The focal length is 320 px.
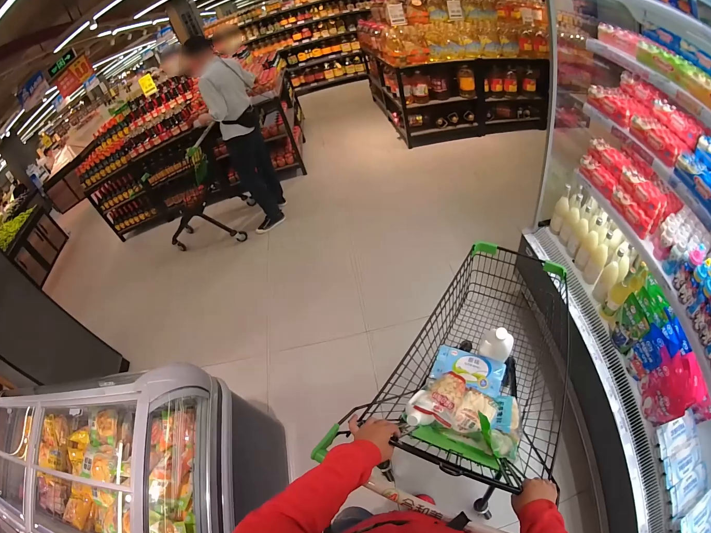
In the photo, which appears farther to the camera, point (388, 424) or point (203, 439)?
point (203, 439)

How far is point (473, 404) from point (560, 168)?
1061 millimetres

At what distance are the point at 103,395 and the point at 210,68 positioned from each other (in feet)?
5.84

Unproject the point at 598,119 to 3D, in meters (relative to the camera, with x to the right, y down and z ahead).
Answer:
(0.949, -0.587, 0.872)

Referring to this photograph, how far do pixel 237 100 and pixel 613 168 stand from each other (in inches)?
81.60

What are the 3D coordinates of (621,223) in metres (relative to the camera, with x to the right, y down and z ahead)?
(1.055, -0.197, 0.930)

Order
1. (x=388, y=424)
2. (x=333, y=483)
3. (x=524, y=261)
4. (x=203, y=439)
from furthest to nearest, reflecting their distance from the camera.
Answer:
(x=524, y=261) → (x=203, y=439) → (x=388, y=424) → (x=333, y=483)

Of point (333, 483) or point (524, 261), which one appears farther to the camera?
point (524, 261)

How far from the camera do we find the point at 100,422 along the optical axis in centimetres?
90.2

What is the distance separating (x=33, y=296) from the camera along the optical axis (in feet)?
4.29

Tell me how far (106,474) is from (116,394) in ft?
1.37

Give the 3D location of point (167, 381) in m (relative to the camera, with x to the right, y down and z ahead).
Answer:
(-0.557, 0.337, 0.792)

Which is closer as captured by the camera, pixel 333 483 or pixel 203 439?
pixel 333 483

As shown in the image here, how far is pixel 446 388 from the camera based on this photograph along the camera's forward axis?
36.95 inches

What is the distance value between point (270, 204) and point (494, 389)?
7.300 ft

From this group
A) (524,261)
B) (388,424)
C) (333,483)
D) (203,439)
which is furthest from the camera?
(524,261)

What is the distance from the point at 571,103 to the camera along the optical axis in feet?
7.95

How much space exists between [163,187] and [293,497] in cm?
311.4

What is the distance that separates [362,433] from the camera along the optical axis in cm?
58.6

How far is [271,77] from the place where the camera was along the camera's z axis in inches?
91.42

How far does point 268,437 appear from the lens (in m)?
1.25

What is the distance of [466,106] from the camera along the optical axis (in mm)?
2620

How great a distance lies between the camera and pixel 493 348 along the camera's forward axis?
928 millimetres
